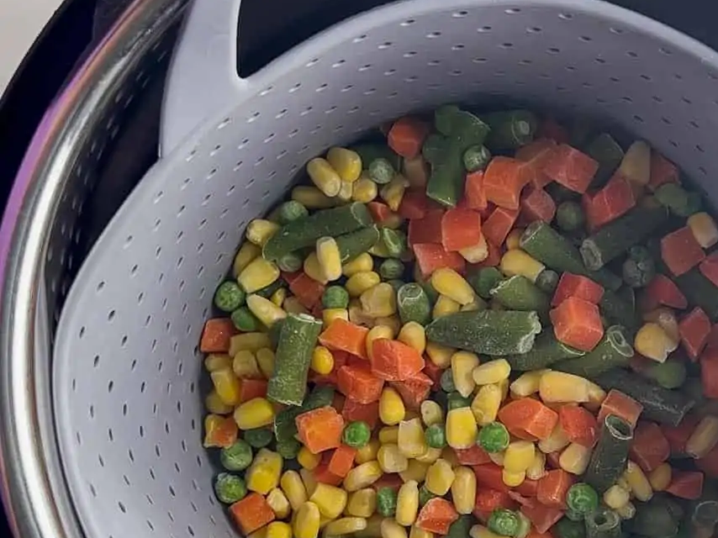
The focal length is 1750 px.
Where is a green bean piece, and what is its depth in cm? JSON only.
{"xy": [488, 333], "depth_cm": 47.5}
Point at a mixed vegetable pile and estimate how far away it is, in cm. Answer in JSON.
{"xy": [490, 392], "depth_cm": 47.7}
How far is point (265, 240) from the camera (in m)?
0.48
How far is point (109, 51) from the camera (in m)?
0.39
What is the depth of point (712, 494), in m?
0.49
